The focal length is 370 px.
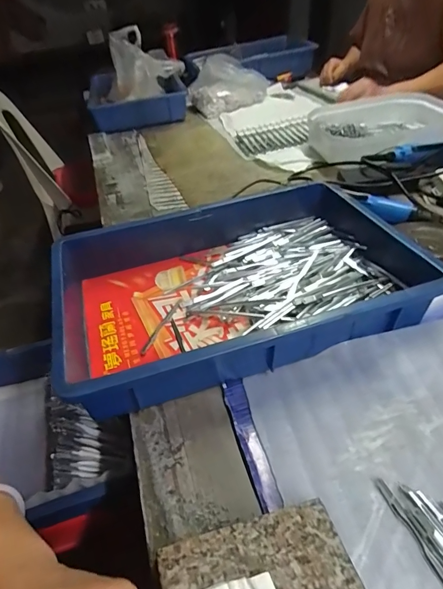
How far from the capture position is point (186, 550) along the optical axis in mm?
267

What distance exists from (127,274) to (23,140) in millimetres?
1248

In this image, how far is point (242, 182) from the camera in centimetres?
81.2

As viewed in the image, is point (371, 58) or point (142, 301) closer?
point (142, 301)

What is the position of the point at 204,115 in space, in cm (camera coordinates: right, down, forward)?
(-5.5, -54.9, 118.2)

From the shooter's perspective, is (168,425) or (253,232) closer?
(168,425)

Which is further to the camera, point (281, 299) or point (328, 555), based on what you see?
point (281, 299)

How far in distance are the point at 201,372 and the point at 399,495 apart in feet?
0.669

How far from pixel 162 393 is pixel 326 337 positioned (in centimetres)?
18.7

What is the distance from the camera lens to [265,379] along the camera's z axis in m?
0.415

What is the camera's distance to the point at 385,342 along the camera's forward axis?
0.431m

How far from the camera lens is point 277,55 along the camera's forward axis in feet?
4.641

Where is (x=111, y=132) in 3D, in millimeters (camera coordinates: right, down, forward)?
(-345, -505, 1184)

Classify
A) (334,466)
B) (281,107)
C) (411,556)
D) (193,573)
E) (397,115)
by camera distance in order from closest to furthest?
(193,573) → (411,556) → (334,466) → (397,115) → (281,107)

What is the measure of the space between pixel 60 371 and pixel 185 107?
1.095 metres

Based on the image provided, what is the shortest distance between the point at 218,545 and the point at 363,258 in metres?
0.404

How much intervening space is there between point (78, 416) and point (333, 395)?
361mm

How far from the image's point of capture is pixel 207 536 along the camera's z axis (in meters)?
0.274

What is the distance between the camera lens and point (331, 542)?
0.269 metres

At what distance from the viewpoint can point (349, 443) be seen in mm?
357

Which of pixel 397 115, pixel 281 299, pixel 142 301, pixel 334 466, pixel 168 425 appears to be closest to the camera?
pixel 334 466

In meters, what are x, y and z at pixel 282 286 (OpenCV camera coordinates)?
(0.080, -0.009, 0.502)

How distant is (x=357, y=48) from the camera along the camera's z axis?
1.358 m
